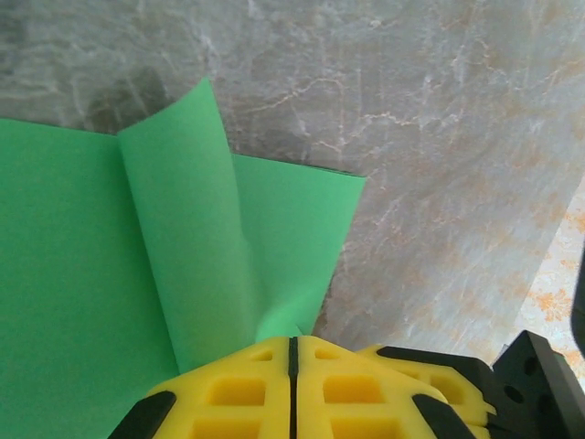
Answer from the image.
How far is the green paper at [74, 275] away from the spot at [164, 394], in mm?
26
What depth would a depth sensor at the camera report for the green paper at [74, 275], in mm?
61
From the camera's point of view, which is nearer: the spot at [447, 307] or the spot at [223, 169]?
spot at [223, 169]
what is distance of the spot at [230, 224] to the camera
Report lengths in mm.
74
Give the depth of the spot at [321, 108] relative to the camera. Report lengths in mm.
88
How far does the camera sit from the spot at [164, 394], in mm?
63
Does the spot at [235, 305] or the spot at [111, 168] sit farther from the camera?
spot at [235, 305]
